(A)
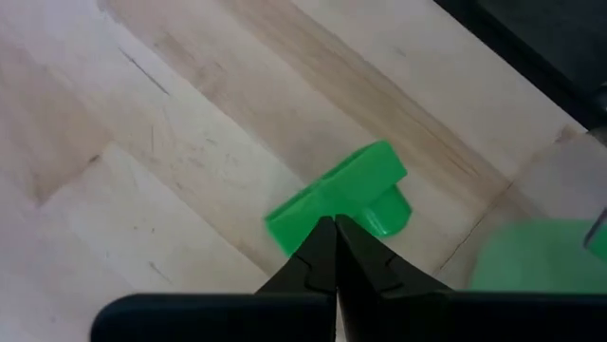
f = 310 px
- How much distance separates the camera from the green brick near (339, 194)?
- Around 128 mm
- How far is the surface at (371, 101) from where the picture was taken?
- Around 162 mm
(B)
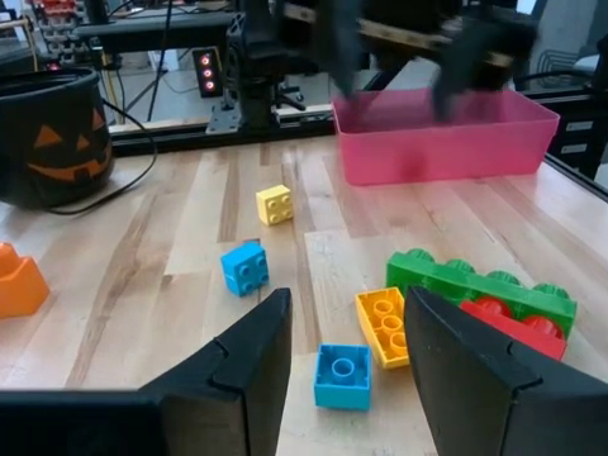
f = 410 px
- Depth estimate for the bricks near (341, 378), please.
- Around 231 mm
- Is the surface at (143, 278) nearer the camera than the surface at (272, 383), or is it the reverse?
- The surface at (272, 383)
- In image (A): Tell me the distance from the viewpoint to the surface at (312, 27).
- Around 166 mm
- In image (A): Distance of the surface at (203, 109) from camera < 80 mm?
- No
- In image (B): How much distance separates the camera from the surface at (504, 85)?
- Around 309 mm
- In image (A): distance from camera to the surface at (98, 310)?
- Around 128 mm
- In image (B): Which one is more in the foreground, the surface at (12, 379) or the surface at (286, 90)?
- The surface at (12, 379)
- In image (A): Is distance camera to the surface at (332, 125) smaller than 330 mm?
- Yes
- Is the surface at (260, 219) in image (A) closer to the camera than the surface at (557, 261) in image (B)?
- Yes
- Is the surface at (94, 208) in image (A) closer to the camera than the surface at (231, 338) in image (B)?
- No
